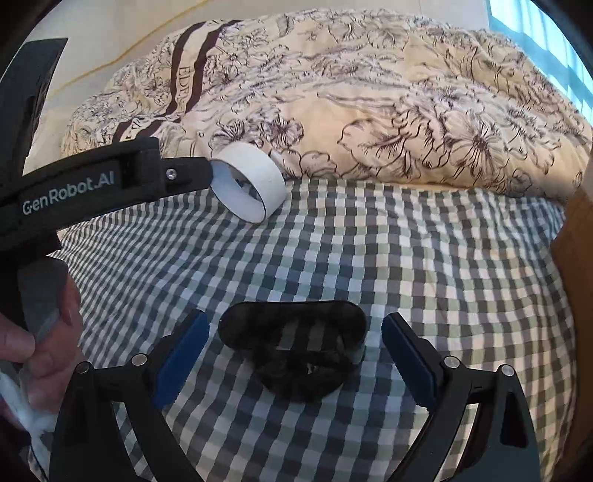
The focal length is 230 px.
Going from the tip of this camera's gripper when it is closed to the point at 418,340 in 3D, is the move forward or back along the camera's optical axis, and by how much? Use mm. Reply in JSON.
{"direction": "back", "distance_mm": 48}

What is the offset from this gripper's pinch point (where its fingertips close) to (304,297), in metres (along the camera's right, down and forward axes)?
(0.005, -0.002, 0.031)

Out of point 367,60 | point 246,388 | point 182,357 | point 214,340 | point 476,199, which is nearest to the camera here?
point 182,357

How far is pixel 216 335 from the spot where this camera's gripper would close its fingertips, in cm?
6.6

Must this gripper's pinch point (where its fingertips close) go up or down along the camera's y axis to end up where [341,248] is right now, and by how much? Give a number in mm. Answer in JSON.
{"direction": "up", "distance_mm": 37}

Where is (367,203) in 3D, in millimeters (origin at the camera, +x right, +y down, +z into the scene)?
(66, -42, 201)

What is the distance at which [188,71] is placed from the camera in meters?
0.40

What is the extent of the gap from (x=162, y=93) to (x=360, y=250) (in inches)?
25.95

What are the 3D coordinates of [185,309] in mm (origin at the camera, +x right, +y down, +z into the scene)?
(-90, 49, 166)

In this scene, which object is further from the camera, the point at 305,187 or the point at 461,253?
the point at 305,187

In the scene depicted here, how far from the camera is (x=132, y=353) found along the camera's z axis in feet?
0.47

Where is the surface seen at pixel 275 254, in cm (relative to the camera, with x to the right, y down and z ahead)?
(-1.7, 0.5, 18.8)

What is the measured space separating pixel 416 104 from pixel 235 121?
8.42 inches

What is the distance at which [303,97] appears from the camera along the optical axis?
0.23 meters

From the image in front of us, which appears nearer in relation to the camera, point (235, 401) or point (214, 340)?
point (235, 401)

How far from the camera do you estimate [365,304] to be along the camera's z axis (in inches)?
5.74

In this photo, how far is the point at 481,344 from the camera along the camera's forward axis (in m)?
0.10

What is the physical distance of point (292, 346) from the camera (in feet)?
0.45

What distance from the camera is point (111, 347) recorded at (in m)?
0.15

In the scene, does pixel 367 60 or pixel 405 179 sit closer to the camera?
pixel 405 179

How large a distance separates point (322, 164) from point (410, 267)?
13.2 centimetres

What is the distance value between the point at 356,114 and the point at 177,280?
23.8 cm

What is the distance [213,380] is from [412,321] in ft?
0.45

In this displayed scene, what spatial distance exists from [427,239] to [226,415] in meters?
0.19

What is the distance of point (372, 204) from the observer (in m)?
0.20

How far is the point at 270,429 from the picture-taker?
10.0 cm

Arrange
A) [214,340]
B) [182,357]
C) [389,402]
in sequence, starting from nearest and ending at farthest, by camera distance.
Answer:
1. [182,357]
2. [389,402]
3. [214,340]
